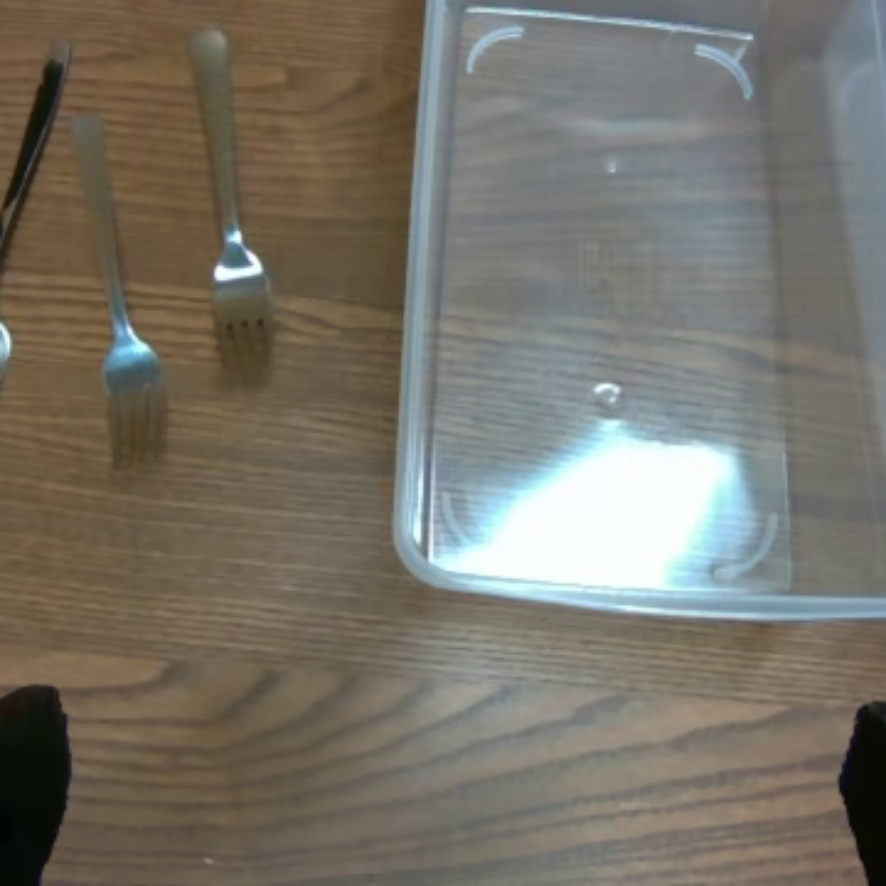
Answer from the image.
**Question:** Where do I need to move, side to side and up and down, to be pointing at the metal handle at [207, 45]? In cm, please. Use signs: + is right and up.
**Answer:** [-12.4, 7.7]

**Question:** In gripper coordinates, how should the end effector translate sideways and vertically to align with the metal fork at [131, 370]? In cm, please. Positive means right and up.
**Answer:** [-14.1, -5.0]

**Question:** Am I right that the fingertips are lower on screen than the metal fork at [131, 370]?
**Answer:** yes

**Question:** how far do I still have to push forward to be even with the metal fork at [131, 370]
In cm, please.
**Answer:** 25.0

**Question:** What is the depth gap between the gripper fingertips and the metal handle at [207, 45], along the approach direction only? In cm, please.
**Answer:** 36.6

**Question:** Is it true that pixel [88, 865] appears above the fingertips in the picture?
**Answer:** no

